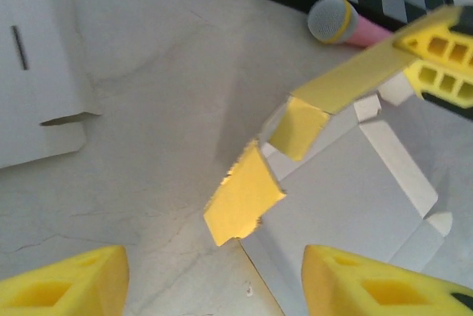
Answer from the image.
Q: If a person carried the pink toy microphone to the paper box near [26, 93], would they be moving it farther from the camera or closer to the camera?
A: closer
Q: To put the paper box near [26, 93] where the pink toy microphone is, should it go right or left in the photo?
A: right
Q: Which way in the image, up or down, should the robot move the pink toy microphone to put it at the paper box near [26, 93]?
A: down
